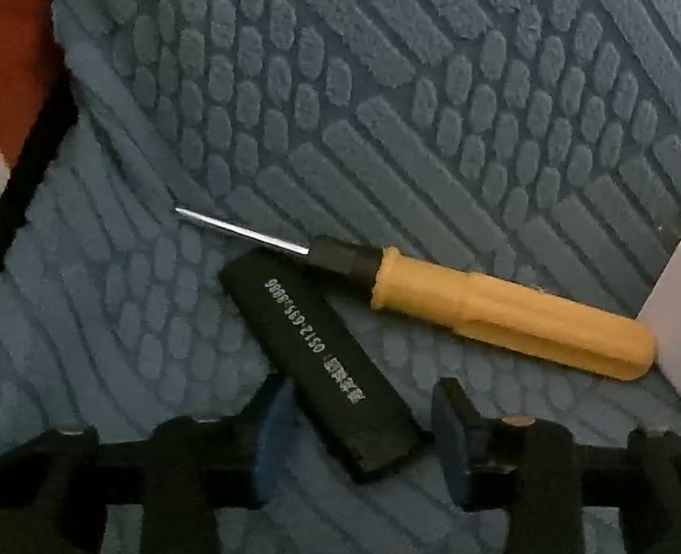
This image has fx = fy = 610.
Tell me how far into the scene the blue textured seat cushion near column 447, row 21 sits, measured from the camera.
0.150 m
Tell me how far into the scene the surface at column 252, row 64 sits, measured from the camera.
0.163 m
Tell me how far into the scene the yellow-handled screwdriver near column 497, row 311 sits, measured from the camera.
0.174 m
